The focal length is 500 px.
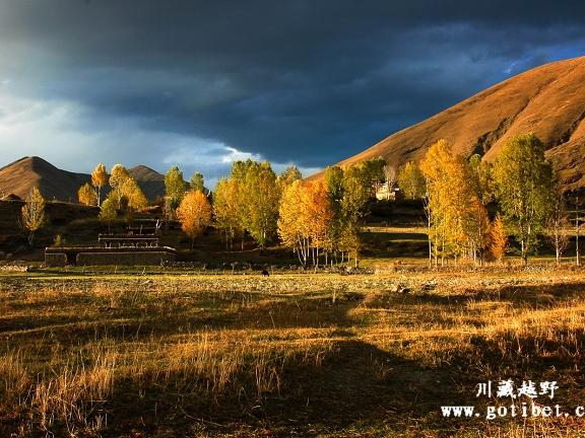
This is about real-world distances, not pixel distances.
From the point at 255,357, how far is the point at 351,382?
8.43 ft

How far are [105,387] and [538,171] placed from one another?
2299 inches

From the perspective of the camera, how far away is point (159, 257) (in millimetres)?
70156

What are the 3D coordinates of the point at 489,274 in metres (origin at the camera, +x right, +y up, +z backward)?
(18.16, -5.12, -45.60)

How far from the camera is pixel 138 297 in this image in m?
24.4

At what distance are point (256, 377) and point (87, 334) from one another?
8298 mm

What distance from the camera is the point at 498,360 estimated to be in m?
13.4

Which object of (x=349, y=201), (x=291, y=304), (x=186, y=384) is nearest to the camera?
(x=186, y=384)

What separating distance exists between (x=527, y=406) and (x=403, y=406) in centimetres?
268

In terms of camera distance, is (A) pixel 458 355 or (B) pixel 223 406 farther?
(A) pixel 458 355

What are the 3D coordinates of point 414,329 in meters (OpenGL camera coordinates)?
(4.33, -3.90, -17.48)

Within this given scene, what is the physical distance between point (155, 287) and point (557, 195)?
53699 mm

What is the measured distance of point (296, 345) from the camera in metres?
14.1

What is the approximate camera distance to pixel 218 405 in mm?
10114

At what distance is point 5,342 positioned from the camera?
15339 mm

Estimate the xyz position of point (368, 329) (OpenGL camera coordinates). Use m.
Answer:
(2.79, -4.06, -18.20)

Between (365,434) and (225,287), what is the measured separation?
79.1ft

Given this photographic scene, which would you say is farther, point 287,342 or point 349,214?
point 349,214

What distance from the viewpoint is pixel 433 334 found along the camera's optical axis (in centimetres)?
1571

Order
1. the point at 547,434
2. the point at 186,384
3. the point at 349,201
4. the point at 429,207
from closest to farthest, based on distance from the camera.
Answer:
the point at 547,434 → the point at 186,384 → the point at 429,207 → the point at 349,201

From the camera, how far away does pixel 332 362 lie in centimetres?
1278

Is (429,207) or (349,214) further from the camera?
(349,214)

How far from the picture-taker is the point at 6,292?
25873mm
